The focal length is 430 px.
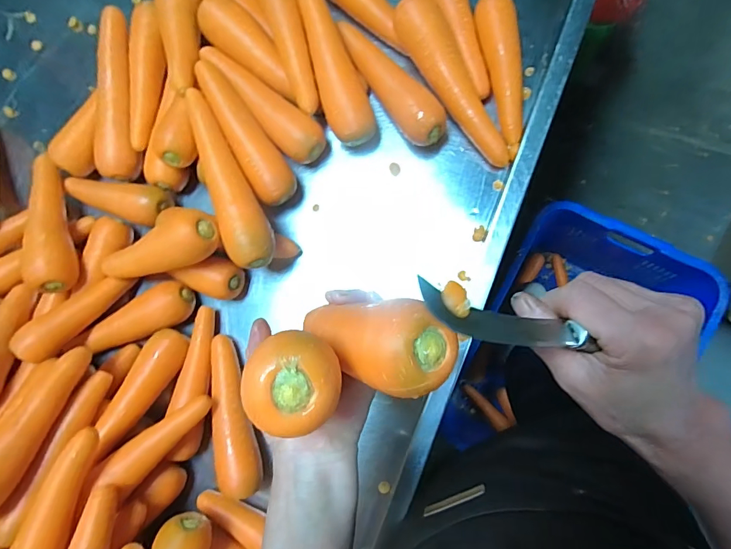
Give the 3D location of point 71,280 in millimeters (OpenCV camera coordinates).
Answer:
(-360, 10, 550)

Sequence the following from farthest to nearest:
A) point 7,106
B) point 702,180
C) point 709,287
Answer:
point 702,180 > point 709,287 > point 7,106

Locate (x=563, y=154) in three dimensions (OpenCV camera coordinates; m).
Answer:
(0.578, -0.343, 1.236)

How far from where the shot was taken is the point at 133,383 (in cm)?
50.2

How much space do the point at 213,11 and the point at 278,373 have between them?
20.18 inches

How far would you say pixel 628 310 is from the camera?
21.9 cm

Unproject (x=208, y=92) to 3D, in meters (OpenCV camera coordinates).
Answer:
(-0.182, -0.210, 0.529)

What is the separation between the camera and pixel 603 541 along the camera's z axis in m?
0.311

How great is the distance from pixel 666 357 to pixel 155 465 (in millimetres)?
497

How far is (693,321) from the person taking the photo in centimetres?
21.1

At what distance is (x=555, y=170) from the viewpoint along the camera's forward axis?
4.060 ft

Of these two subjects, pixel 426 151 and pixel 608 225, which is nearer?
pixel 426 151

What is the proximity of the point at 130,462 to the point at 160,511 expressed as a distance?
7.1 cm

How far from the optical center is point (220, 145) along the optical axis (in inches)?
20.05

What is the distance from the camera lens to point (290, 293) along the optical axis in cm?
54.1

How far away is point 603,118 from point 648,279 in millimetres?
501

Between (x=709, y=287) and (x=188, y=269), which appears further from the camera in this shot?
(x=709, y=287)

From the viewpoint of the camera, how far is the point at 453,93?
48.7 centimetres

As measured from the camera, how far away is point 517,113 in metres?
0.490

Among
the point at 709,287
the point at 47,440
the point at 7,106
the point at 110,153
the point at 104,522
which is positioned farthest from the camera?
the point at 709,287

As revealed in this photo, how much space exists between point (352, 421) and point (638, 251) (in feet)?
3.126

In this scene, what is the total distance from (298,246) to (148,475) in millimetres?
311

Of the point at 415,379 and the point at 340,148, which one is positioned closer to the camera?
the point at 415,379
